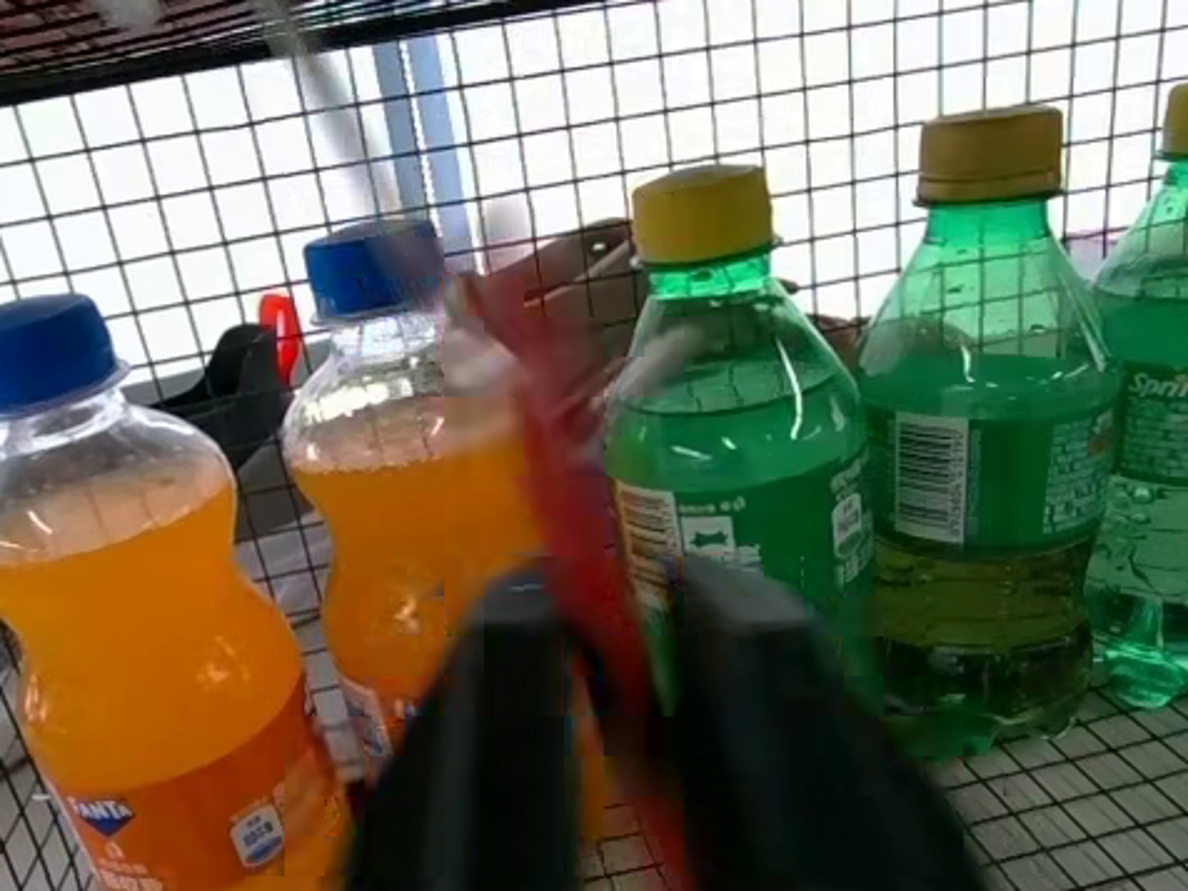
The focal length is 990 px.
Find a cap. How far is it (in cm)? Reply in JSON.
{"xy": [700, 215], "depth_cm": 20.7}
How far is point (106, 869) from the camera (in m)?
0.22
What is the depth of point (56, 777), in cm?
21.1
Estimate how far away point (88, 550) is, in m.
0.19
